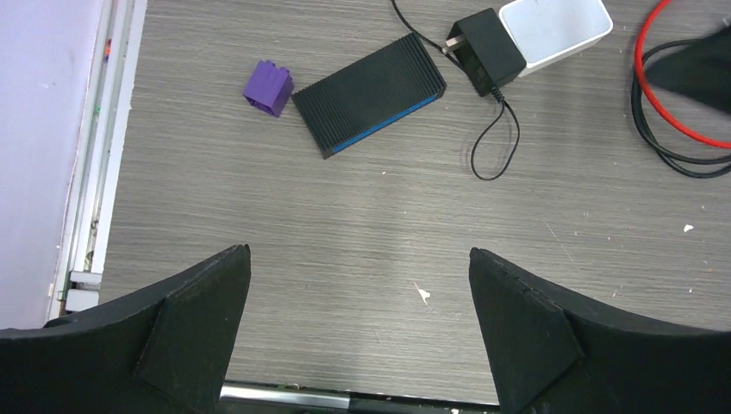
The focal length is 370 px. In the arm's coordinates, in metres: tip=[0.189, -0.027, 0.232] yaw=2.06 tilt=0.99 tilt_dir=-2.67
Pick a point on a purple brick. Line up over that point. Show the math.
Purple brick: pixel (270, 86)
Where the gripper would land: (357, 254)
Gap right in the image ~ -0.083 m
Gap up in the image ~ 0.157 m
Image right, in the arm's axes = (cos(yaw), sin(yaw)) = (cos(2.06), sin(2.06)) = (-0.470, 0.883)
Image up, in the arm's axes = (-sin(yaw), cos(yaw)) = (-0.883, -0.470)
Move = gap right * image right + gap up * image up = -0.083 * (-0.470, 0.883) + 0.157 * (-0.883, -0.470) = (-0.100, -0.147) m
New position = tip + move = (0.189, -0.027) + (-0.100, -0.147) = (0.089, -0.174) m
Length of the move = sqrt((-0.100)**2 + (-0.147)**2) = 0.178 m
Lined up already (within 0.02 m)? 0.178 >= 0.02, so no
